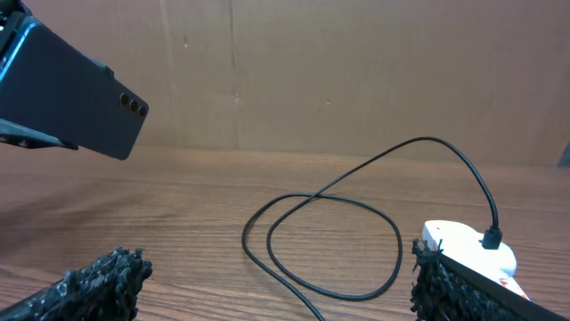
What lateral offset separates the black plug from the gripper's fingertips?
right by 0.201 m

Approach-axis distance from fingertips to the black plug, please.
0.149 m

